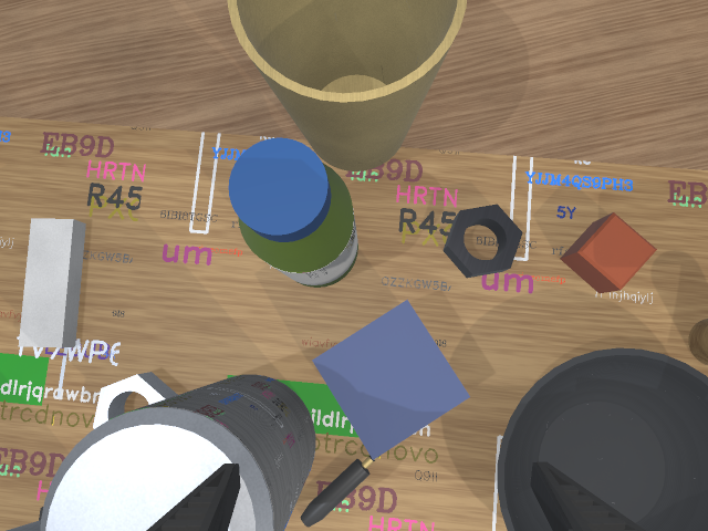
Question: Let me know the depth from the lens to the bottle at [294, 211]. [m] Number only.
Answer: 0.158

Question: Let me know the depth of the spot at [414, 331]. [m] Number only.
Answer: 0.222

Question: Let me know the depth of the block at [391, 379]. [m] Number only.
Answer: 0.220

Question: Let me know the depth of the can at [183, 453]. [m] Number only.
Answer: 0.146

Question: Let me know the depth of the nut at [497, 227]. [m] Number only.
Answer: 0.263

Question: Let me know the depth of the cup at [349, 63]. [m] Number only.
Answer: 0.272

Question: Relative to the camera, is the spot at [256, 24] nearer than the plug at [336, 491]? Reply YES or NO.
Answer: YES

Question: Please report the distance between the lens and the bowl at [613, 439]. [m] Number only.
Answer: 0.256

